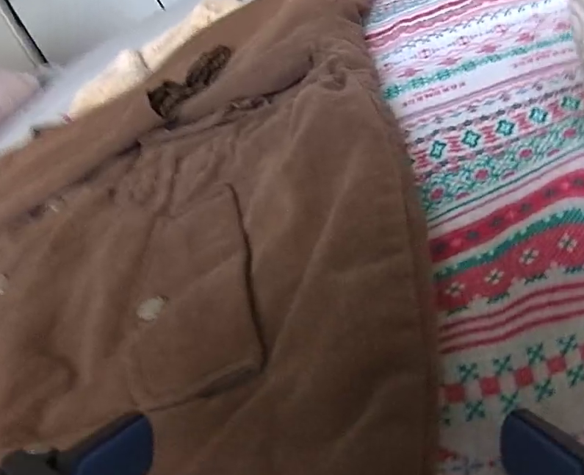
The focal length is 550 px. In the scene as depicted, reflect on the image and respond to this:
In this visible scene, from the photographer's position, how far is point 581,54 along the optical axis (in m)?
0.145

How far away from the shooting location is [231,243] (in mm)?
250

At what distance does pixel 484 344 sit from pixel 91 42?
2636 millimetres

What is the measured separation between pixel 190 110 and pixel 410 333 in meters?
0.315

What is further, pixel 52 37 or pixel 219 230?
pixel 52 37

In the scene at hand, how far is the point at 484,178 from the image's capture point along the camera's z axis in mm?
219

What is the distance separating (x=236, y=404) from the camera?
0.166 m

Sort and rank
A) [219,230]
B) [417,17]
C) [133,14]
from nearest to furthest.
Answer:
[219,230] → [417,17] → [133,14]

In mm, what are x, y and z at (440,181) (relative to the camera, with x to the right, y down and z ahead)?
(64, -25, 233)

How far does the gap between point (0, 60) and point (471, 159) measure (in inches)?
102.36

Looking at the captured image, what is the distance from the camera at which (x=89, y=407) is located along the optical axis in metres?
0.203

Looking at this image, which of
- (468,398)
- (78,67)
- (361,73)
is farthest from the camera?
(78,67)

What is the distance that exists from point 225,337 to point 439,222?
0.311 ft

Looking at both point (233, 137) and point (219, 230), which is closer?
point (219, 230)

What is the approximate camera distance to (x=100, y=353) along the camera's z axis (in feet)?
0.758

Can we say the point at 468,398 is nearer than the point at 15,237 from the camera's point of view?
Yes

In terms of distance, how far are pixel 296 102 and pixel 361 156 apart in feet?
0.257

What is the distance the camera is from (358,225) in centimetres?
19.1

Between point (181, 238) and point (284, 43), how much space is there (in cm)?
19.6

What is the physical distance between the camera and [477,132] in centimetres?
24.7

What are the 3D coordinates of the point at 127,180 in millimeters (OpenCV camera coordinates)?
(-118, -42, 380)

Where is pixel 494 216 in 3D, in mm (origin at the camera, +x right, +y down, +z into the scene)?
(75, -9, 195)

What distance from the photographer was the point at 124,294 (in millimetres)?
260
